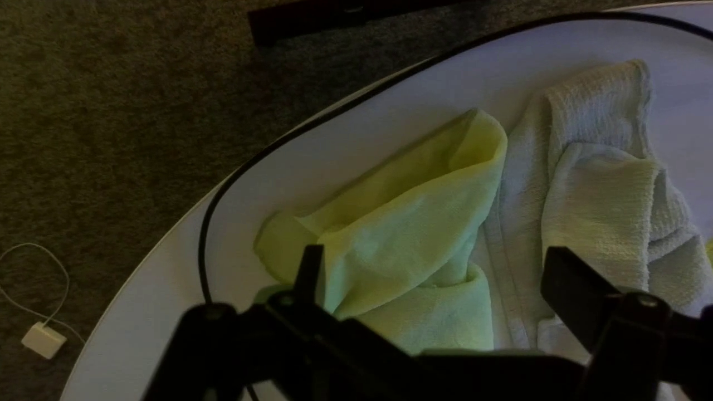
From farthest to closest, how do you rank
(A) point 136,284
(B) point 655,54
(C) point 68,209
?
(C) point 68,209
(A) point 136,284
(B) point 655,54

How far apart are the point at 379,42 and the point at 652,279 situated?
873 millimetres

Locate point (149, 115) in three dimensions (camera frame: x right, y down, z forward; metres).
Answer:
(-0.568, -0.237, 1.107)

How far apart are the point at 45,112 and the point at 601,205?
130.3 centimetres

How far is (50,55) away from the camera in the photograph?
3.453 ft

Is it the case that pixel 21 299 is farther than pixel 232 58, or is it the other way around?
pixel 21 299

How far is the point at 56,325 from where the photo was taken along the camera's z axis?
49.66 inches

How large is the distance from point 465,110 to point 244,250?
0.775ft

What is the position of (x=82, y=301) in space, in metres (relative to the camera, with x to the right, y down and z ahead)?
(-0.839, 0.302, 1.244)

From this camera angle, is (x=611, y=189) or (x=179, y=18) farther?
(x=179, y=18)

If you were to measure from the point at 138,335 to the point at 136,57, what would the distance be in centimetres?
91.1

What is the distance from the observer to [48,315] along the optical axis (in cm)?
125.7

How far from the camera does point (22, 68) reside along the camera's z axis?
1.054 m

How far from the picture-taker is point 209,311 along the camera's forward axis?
0.346 ft

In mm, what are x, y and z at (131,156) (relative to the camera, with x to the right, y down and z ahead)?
(-632, -129, 1136)

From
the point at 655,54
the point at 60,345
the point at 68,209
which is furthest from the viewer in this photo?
the point at 60,345

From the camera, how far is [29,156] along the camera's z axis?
1.123 metres

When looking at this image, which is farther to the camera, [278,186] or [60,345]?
[60,345]

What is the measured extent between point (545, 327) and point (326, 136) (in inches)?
11.36

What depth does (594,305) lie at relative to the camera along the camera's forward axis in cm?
12.7

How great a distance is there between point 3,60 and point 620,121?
136.0 cm

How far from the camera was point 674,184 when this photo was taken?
0.373 metres

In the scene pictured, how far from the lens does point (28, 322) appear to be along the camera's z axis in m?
1.250
